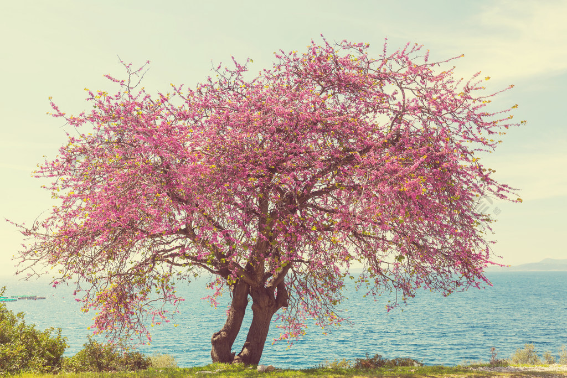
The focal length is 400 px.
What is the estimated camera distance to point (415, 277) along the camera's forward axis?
48.9 feet

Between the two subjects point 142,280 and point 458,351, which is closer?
point 142,280

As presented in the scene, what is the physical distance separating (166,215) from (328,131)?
6180mm

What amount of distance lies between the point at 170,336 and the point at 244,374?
54.1 m

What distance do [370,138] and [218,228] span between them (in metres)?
6.16

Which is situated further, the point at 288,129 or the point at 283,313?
the point at 283,313

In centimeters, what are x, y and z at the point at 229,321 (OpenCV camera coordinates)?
(-231, 567, 1717)

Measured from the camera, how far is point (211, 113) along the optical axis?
16109 mm

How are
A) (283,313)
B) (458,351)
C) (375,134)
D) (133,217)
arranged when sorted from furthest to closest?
(458,351), (283,313), (375,134), (133,217)

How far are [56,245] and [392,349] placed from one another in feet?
146

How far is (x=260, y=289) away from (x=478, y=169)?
960cm

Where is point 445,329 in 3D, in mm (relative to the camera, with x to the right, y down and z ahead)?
(26682, 23170, 66000)

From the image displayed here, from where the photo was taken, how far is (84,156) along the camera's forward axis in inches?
568

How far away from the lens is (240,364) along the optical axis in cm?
1602

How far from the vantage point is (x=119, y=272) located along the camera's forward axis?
14.3m

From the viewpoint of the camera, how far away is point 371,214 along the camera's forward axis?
1177cm

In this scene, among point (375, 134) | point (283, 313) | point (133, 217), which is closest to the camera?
point (133, 217)

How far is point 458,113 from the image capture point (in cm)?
1382

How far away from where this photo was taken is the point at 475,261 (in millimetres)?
13922

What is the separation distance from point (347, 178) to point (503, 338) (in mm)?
58747

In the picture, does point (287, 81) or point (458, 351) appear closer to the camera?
point (287, 81)

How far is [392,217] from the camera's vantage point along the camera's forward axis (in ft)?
38.3

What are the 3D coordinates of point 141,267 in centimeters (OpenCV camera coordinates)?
(-508, 279, 1434)
